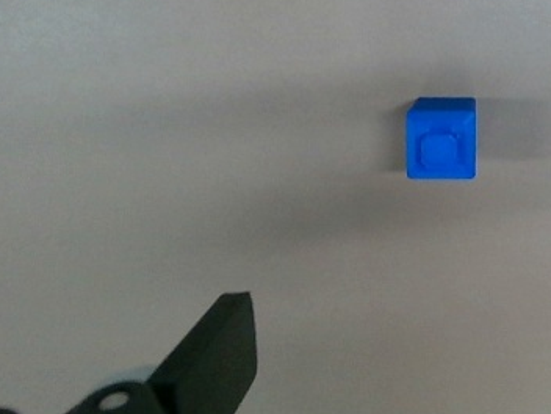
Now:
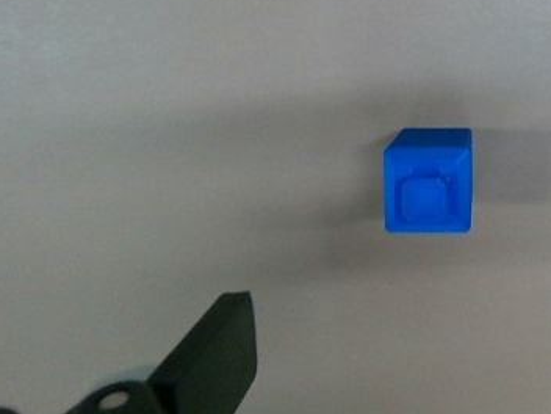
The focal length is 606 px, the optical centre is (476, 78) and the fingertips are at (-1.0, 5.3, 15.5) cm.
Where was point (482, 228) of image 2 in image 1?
[484, 178]
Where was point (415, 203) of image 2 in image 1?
[432, 154]
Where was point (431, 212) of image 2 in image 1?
[444, 162]
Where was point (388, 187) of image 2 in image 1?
[410, 142]
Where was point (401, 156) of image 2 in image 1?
[420, 118]
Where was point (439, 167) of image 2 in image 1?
[450, 126]
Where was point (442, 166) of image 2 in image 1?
[453, 126]
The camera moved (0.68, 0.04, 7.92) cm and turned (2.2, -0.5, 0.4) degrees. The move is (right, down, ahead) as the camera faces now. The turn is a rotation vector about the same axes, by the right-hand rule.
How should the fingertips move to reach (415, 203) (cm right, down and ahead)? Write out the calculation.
In image 1: (432, 154)
Lens distortion: small
Without the rotation = (432, 154) rotated by (-2.2, 0.5, -0.4) degrees = (438, 178)
Parallax in y = 178 - 203 = -25 px
Pixels from centre = 178 - 78 = 100 px
Depth = (focal length * move down - pixels from centre * move ahead) / parallax = (606 * 0.04 - 100 * 7.92) / (-25) = (24.24 - 792) / (-25) = -767.76 / (-25) = 30.7 cm
Right of the camera = (x - centre x) * depth / focal length = (415 - 476) * 30.7 / 606 = -3.1 cm
Down from the camera = (y - centre y) * depth / focal length = (203 - 78) * 30.7 / 606 = 6.3 cm
Offset = (right, down, depth) - fingertips = (-3.1, 6.3, 30.7) - (-1.0, 5.3, 15.5) = (-2.1, 1.0, 15.2) cm
Between the fingers? no
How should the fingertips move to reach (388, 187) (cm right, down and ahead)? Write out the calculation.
In image 1: (410, 142)
Lens distortion: small
Without the rotation = (410, 142) rotated by (-2.2, 0.5, -0.4) degrees = (416, 166)
Parallax in x = 416 - 388 = 28 px
Pixels from centre = 416 - 476 = -60 px
Depth = (focal length * move right - pixels from centre * move ahead) / parallax = (606 * 0.68 - (-60) * 7.92) / 28 = (412.08 - (-475.2)) / 28 = 887.28 / 28 = 31.7 cm
Right of the camera = (x - centre x) * depth / focal length = (388 - 476) * 31.7 / 606 = -4.6 cm
Down from the camera = (y - centre y) * depth / focal length = (187 - 78) * 31.7 / 606 = 5.7 cm
Offset = (right, down, depth) - fingertips = (-4.6, 5.7, 31.7) - (-1.0, 5.3, 15.5) = (-3.6, 0.4, 16.2) cm
Between the fingers? no
